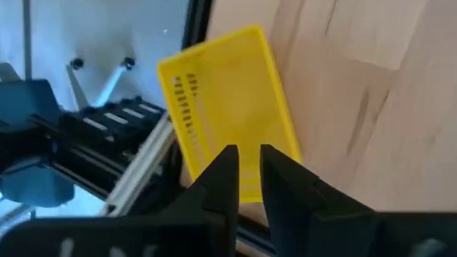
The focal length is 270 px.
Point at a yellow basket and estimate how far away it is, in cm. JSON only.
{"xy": [227, 113], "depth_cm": 30.3}
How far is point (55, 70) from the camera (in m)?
1.640
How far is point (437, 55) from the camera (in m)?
0.215
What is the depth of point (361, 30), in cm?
23.6
